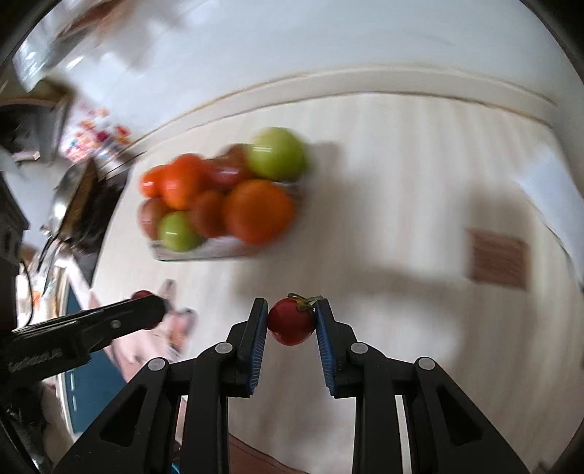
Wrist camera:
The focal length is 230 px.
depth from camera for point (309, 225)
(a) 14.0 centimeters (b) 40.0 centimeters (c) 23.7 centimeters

(c)

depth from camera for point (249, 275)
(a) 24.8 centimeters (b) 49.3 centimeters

(a)

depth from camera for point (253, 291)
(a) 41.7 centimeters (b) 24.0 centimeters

(b)

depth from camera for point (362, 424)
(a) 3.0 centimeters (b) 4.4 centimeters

(b)

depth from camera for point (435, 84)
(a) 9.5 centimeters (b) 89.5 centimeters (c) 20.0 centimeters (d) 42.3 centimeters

(c)

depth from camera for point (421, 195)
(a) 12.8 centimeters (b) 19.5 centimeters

(b)

